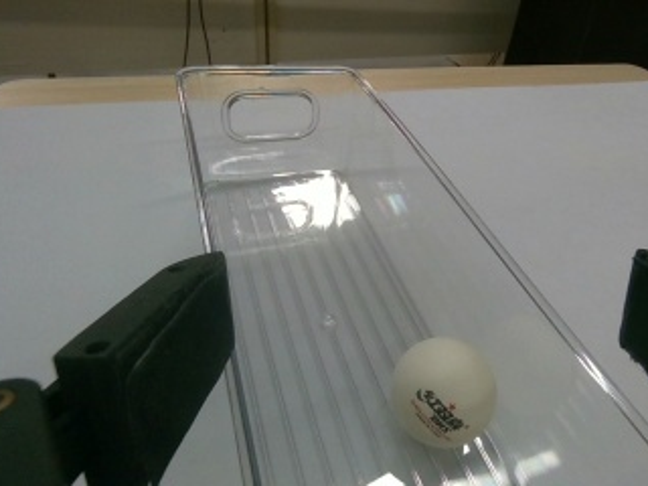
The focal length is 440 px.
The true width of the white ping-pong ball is 38mm.
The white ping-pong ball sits 154mm from the camera.
